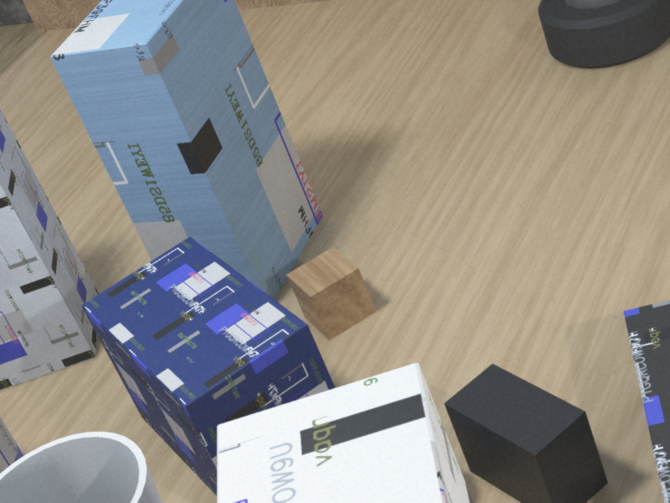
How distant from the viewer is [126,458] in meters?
0.583

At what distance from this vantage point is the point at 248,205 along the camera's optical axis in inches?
31.28

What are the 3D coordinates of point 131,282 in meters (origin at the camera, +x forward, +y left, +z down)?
(0.726, 0.103, 0.016)

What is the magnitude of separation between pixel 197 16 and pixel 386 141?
20.1 cm

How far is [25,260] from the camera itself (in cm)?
79.0

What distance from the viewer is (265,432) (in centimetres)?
38.0

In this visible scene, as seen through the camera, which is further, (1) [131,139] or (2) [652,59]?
(2) [652,59]

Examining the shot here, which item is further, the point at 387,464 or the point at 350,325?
the point at 350,325

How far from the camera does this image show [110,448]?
58.7cm

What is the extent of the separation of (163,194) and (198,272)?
8.2cm

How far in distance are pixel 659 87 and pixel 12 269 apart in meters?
0.394

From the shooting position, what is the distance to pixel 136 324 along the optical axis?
69.2 centimetres

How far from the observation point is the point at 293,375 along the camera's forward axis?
0.653 m

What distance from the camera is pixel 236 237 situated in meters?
0.782

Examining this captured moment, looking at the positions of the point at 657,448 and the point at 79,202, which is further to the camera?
the point at 79,202

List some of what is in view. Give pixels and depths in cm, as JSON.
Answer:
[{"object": "box", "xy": [203, 350], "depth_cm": 65.7}, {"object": "block", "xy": [526, 439], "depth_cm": 59.4}]

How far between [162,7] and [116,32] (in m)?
0.027

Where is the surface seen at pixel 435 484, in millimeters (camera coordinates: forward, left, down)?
(343, -24, 55)
